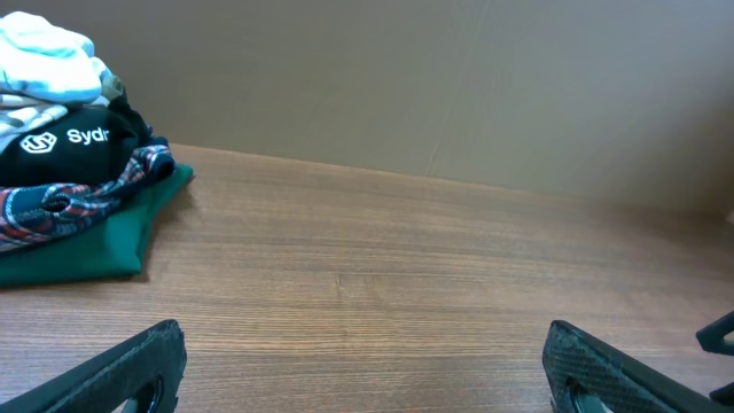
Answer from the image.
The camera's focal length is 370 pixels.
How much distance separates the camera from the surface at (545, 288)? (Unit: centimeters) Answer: 44.8
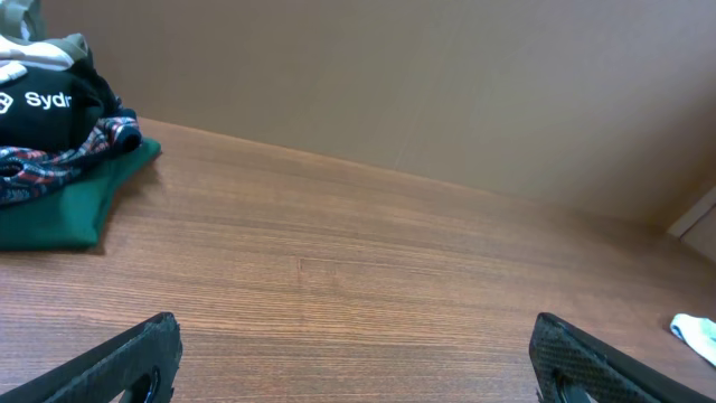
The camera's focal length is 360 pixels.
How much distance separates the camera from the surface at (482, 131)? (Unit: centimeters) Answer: 65.7
